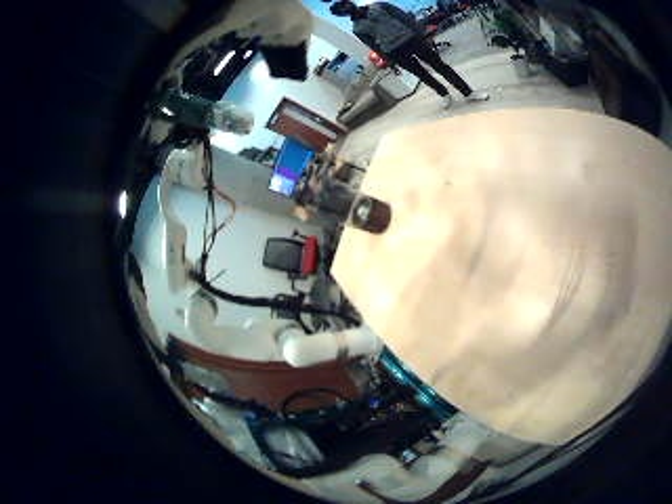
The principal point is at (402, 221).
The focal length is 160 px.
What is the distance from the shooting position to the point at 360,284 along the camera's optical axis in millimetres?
549

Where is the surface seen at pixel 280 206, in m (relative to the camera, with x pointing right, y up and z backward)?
(-1.991, 0.247, -2.136)

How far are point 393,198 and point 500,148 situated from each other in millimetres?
365

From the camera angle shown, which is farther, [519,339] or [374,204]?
[374,204]

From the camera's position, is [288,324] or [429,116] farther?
[429,116]

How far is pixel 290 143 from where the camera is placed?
1.394m

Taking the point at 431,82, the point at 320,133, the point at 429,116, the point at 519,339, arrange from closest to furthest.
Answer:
the point at 519,339, the point at 431,82, the point at 429,116, the point at 320,133

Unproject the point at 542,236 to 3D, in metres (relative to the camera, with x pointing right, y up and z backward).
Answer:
(0.256, -0.026, -0.228)

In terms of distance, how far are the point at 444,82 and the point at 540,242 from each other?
2504 millimetres

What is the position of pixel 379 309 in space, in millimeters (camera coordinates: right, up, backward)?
(-76, -275, -452)

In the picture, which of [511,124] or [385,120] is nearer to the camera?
[511,124]

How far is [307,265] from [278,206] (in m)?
1.167

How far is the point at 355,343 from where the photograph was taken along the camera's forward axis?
0.414 m

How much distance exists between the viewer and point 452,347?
0.276m

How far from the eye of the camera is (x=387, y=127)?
92.66 inches

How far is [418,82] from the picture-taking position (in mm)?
2159

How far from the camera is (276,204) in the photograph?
2084mm

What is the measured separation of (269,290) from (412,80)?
3788 millimetres

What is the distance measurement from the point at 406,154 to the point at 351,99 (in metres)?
4.004

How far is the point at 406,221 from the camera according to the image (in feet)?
1.560

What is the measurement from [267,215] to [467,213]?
2.743m

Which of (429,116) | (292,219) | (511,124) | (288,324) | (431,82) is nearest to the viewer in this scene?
(511,124)

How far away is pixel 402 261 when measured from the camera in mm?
444
